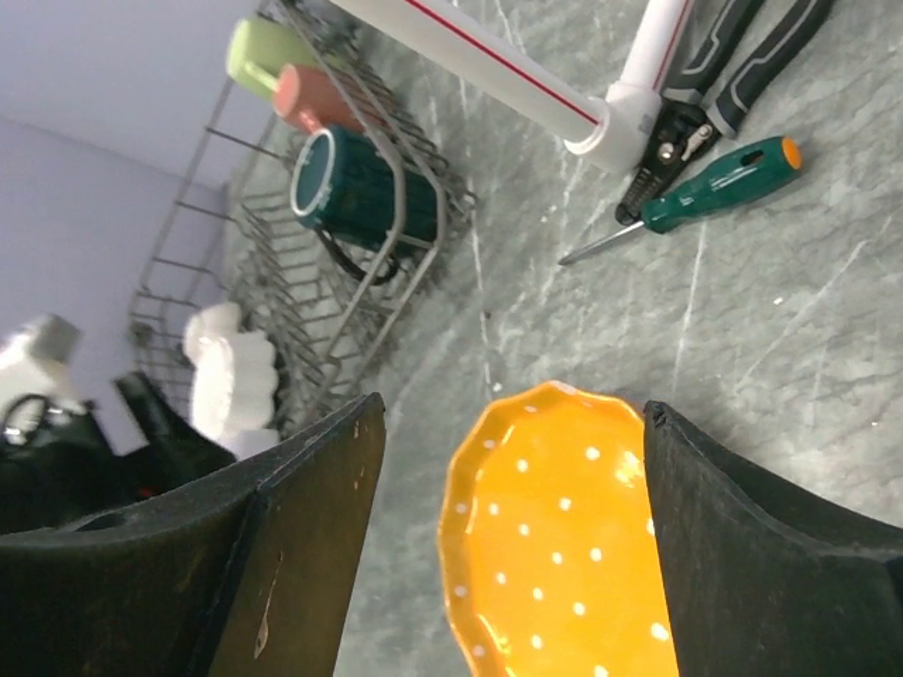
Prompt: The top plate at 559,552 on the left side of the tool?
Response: no

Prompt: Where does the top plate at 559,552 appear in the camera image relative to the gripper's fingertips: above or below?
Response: below

